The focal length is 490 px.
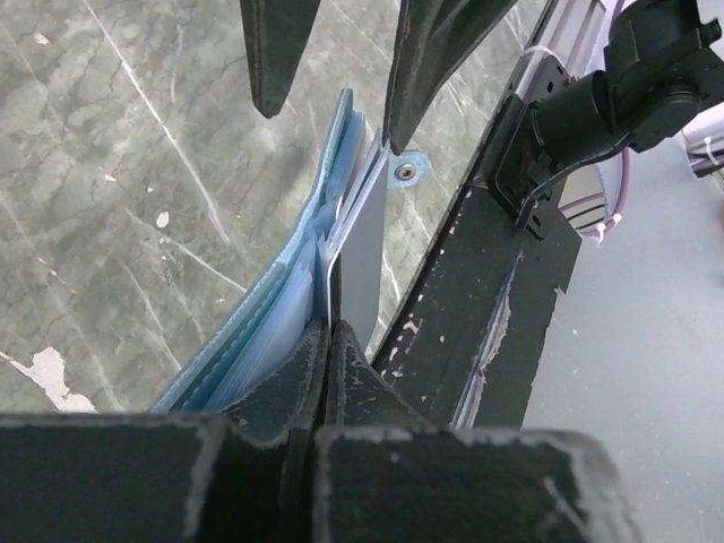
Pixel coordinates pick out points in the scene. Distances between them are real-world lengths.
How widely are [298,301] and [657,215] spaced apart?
55.5 cm

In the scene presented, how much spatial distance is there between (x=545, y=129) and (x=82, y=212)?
344 millimetres

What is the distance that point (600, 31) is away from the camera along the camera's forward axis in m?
0.570

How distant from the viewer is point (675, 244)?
1.824ft

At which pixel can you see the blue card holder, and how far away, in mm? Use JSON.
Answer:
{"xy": [268, 310], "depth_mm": 109}

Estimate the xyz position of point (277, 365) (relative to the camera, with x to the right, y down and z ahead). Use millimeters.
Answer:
(-18, 21, 106)

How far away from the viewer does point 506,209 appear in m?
0.380

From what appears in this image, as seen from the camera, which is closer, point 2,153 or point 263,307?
point 263,307

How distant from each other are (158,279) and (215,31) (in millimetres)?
146

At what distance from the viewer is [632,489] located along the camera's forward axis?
39.4cm

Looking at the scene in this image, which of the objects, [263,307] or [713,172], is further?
[713,172]

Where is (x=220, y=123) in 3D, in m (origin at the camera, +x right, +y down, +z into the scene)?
(-0.075, -0.078, 0.257)

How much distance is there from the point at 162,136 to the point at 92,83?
3.7 centimetres

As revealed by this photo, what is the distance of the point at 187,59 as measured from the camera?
25.5 cm

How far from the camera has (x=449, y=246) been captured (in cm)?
33.7

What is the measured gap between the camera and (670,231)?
0.557 m

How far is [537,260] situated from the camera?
1.267 feet

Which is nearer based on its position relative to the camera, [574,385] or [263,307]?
[263,307]
